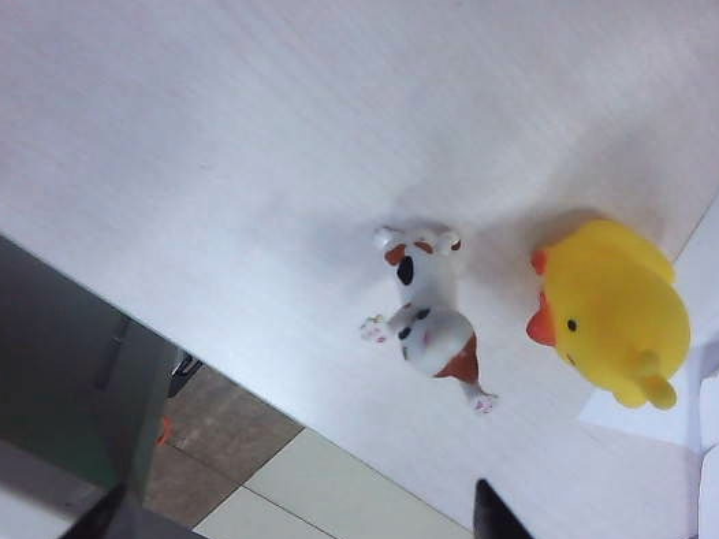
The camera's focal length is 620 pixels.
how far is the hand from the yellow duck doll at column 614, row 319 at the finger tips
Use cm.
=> 10.1 centimeters
